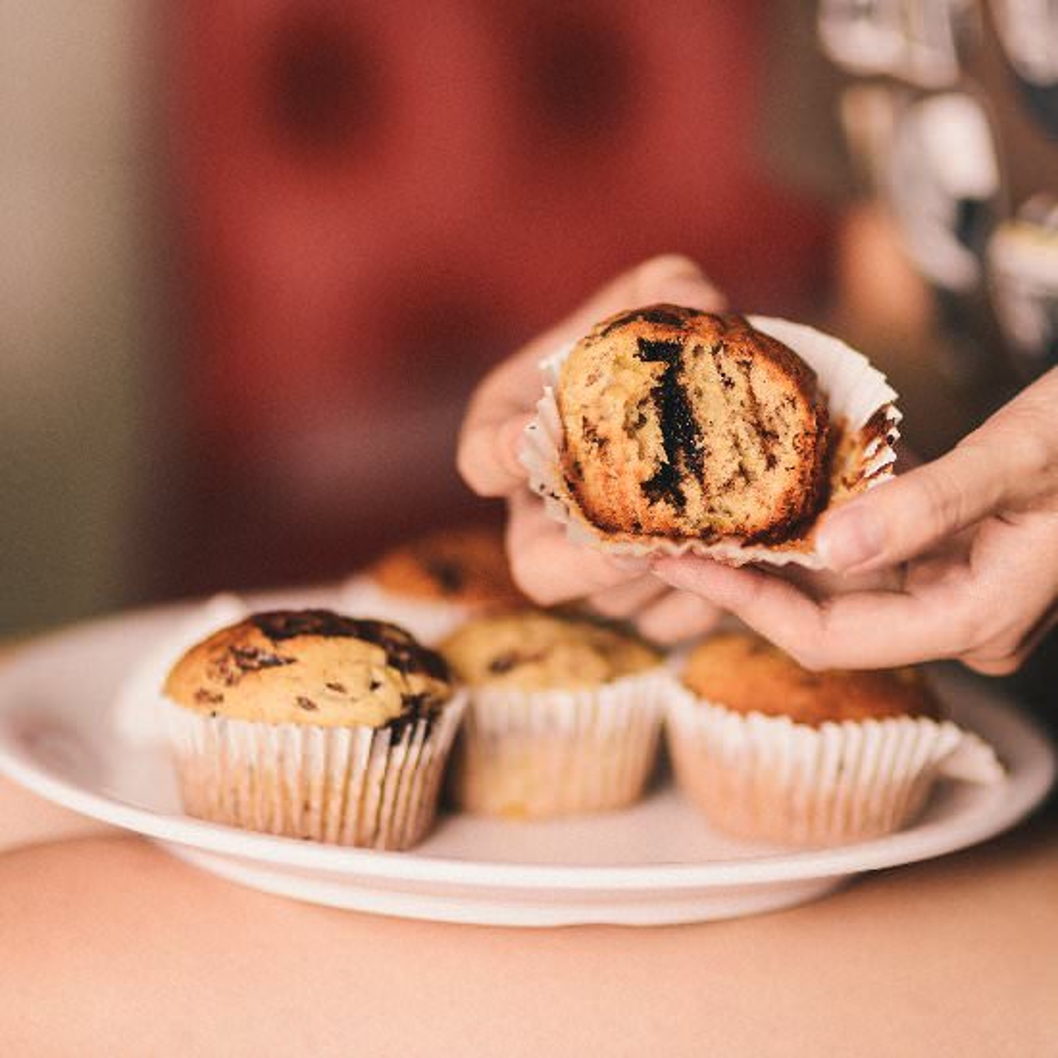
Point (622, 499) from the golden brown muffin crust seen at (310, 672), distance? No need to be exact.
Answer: 9 cm
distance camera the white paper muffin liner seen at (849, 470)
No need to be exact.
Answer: 46 cm
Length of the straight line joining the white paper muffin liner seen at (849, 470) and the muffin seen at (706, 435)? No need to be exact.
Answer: 4 cm
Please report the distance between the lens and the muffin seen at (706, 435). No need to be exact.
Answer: 44 cm
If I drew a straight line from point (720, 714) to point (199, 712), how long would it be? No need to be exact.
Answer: 12 cm
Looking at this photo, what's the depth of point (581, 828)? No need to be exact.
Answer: 50 cm
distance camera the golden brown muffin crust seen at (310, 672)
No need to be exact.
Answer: 47 cm
